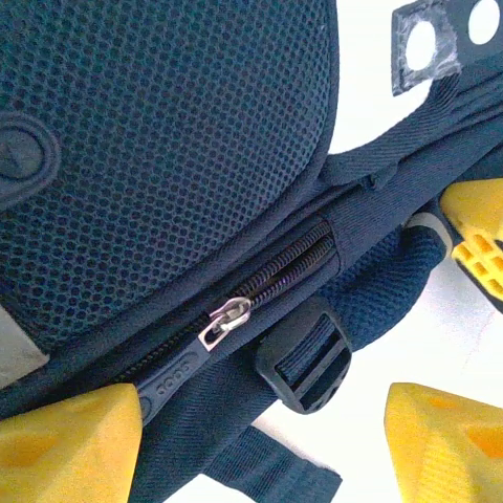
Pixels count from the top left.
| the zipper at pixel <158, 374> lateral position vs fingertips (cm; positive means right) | -2.5 |
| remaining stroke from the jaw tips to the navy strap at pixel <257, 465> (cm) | 4.5 |
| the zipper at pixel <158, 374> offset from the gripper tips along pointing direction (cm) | 0.5 |
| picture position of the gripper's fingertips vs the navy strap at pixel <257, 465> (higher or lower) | higher |
